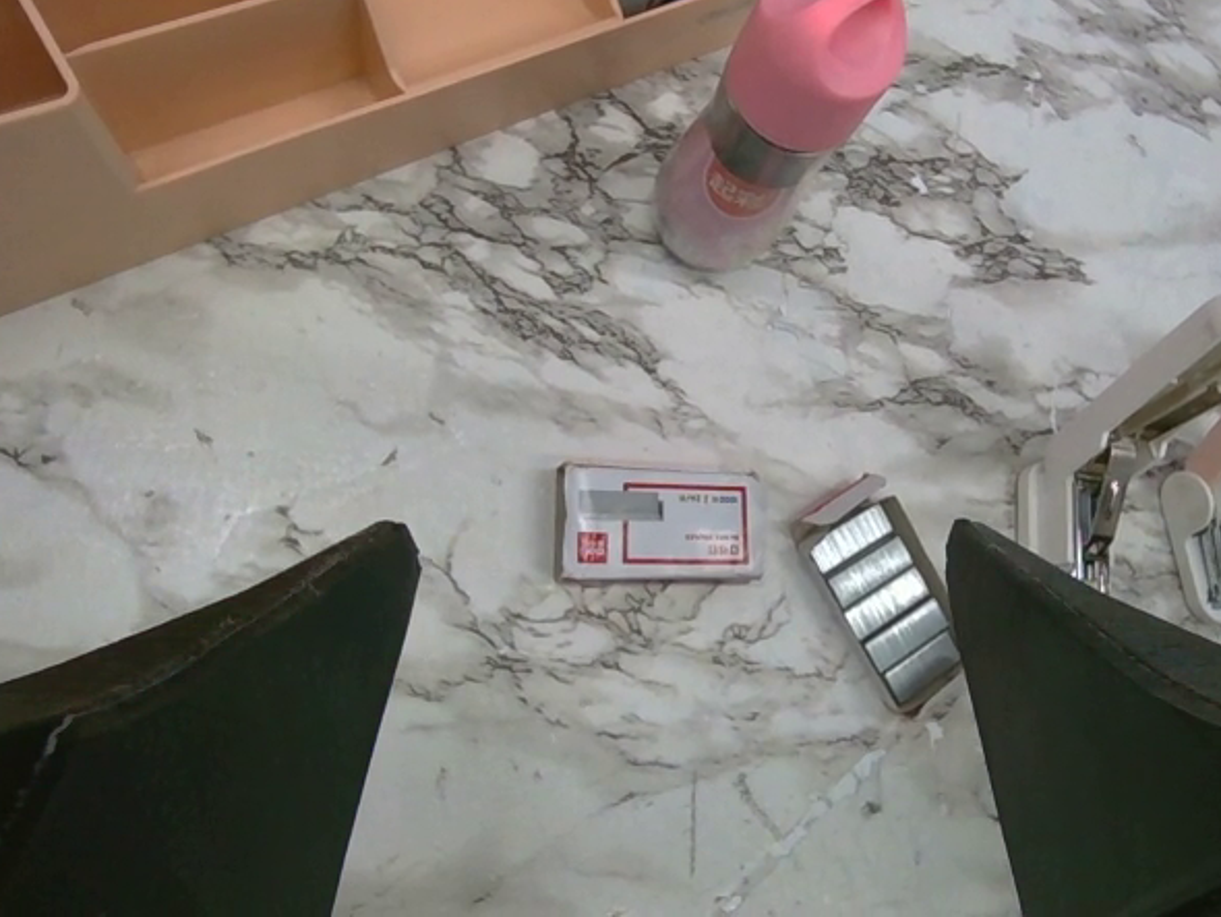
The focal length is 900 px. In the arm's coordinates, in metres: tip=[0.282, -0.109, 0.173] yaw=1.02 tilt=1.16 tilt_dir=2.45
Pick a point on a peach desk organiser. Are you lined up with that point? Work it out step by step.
Peach desk organiser: pixel (118, 83)
Spot straight below the gripper: (543, 610)
Offset right in the image ~ -0.132 m
Offset up in the image ~ 0.138 m
Image right, in the arm's axes = (cos(yaw), sin(yaw)) = (cos(1.02), sin(1.02)) = (0.523, 0.852)
Image up, in the arm's axes = (-sin(yaw), cos(yaw)) = (-0.852, 0.523)
Move = offset right * image right + offset up * image up = -0.132 * (0.523, 0.852) + 0.138 * (-0.852, 0.523) = (-0.187, -0.040) m
Target = tip + move = (0.282, -0.109) + (-0.187, -0.040) = (0.095, -0.149) m
Distance to move = sqrt((-0.187)**2 + (-0.040)**2) = 0.191 m
Lined up (within 0.02 m)? 0.191 >= 0.02, so no
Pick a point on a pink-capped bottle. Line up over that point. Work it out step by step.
Pink-capped bottle: pixel (814, 63)
Spot straight below the gripper: (543, 610)
Offset right in the image ~ 0.042 m
Offset up in the image ~ 0.126 m
Image right, in the arm's axes = (cos(yaw), sin(yaw)) = (cos(1.02), sin(1.02)) = (0.523, 0.852)
Image up, in the arm's axes = (-sin(yaw), cos(yaw)) = (-0.852, 0.523)
Move = offset right * image right + offset up * image up = 0.042 * (0.523, 0.852) + 0.126 * (-0.852, 0.523) = (-0.085, 0.102) m
Target = tip + move = (0.282, -0.109) + (-0.085, 0.102) = (0.197, -0.007) m
Distance to move = sqrt((-0.085)**2 + 0.102**2) = 0.133 m
Lined up before moving (within 0.02 m)? 0.133 >= 0.02, so no
